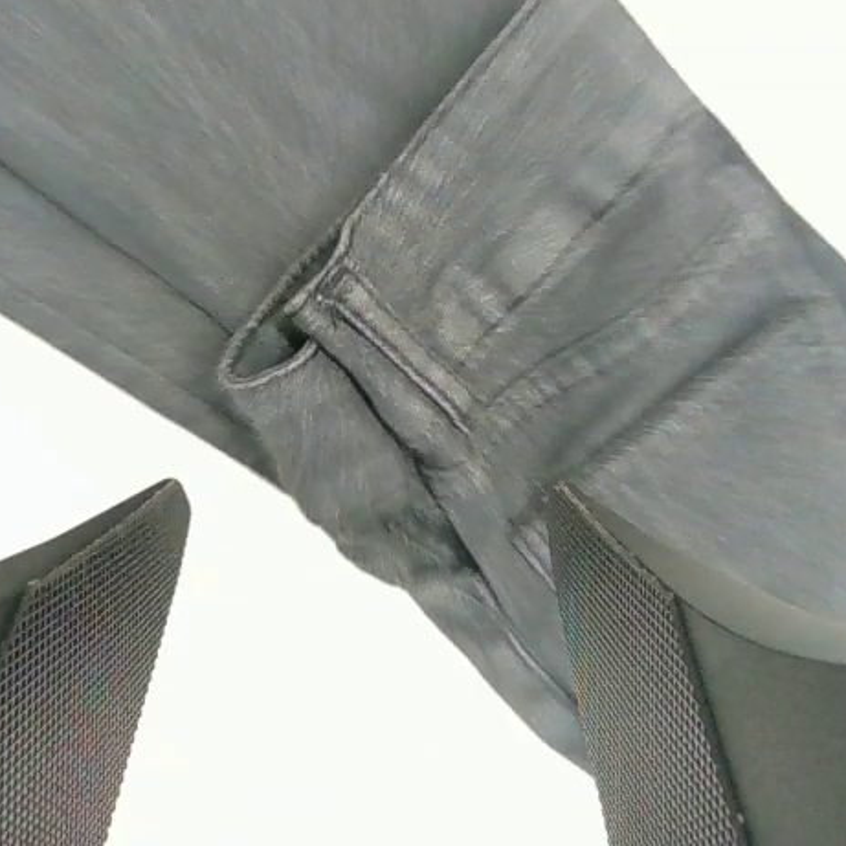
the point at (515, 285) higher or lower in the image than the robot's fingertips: Higher.
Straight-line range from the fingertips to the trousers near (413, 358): 4.1 inches.
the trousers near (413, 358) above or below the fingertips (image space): Above.
